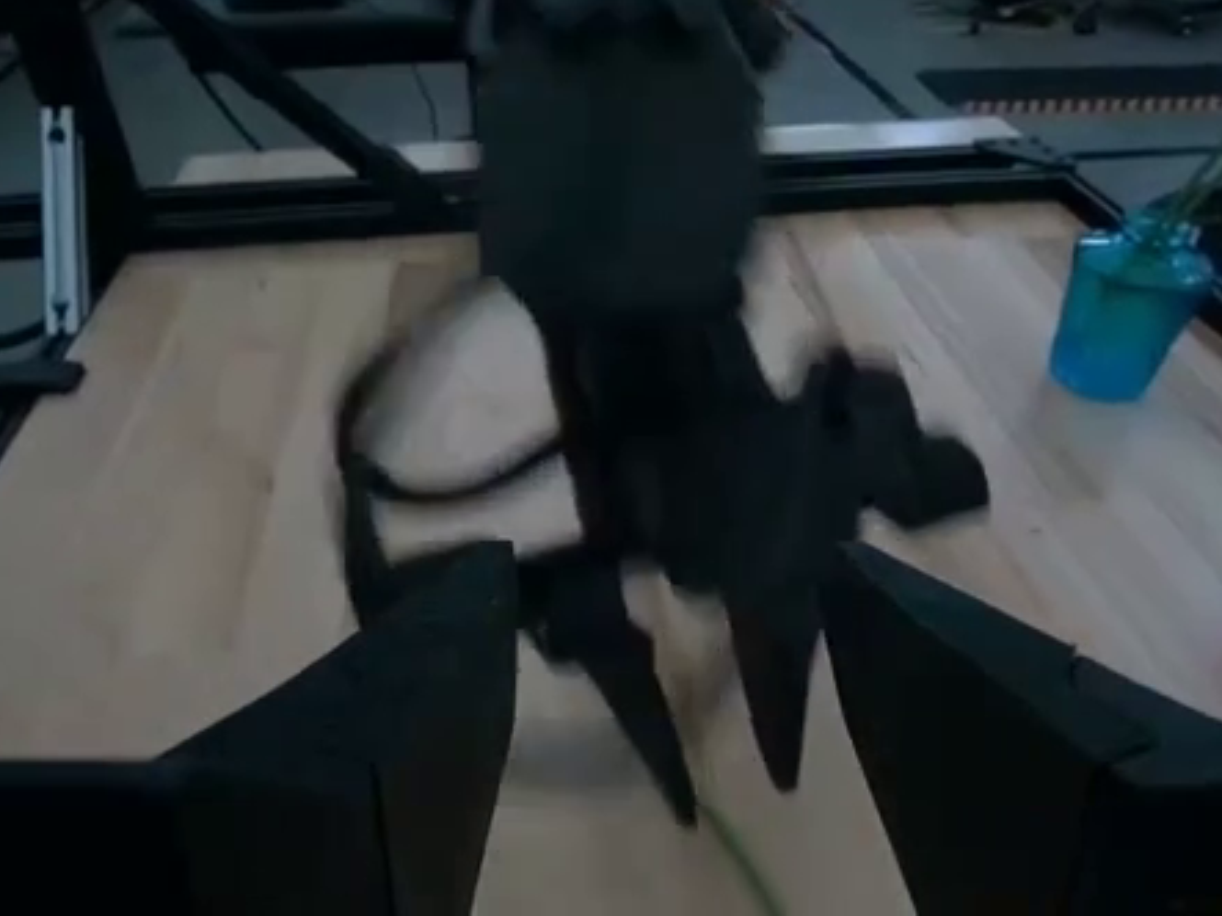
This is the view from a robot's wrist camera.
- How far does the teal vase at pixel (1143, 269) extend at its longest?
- 9.9 centimeters end to end.
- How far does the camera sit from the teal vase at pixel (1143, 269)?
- It's about 46.2 centimeters away.
